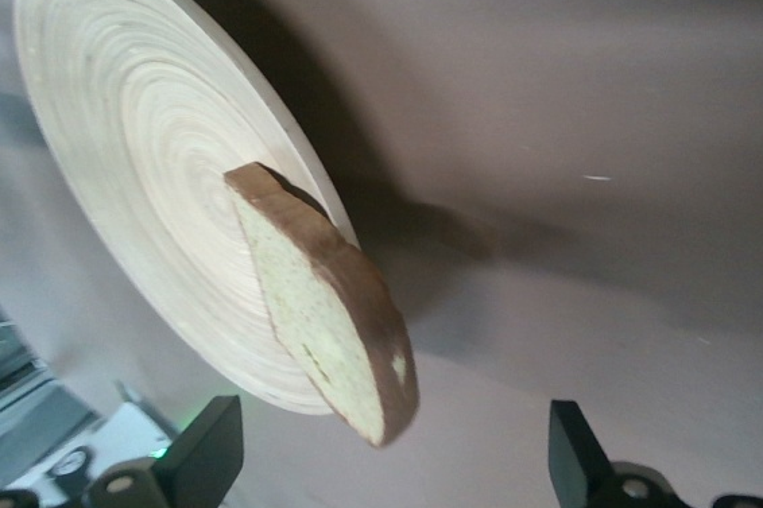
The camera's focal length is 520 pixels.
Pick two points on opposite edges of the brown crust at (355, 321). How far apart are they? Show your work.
Real size ≈ 12.8 cm
Opposite edges: (276, 178), (410, 419)
Size in the image = √((410 - 276)² + (419 - 178)²) = 276 px
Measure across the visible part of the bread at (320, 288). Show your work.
Real size ≈ 14.6 cm
Opposite edges: (261, 165), (392, 438)
Size in the image = √((392 - 261)² + (438 - 165)²) = 303 px
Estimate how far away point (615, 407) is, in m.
0.246
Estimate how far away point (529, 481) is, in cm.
31.6
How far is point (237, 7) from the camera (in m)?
0.259
